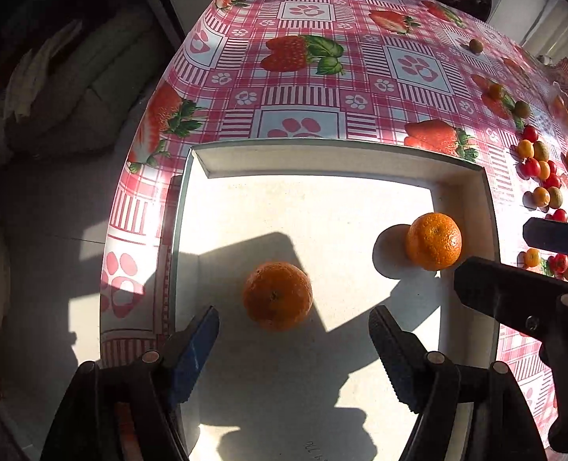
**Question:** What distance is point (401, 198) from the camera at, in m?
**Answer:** around 0.164 meters

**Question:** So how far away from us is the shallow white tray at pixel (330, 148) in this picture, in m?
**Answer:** around 0.147 meters

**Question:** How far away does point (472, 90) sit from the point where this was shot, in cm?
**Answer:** around 18.9 centimeters

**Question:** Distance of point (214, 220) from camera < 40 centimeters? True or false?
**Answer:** true

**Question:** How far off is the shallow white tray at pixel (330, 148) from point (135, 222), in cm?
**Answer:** around 14.4 centimeters

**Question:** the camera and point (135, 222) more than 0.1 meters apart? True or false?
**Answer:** true

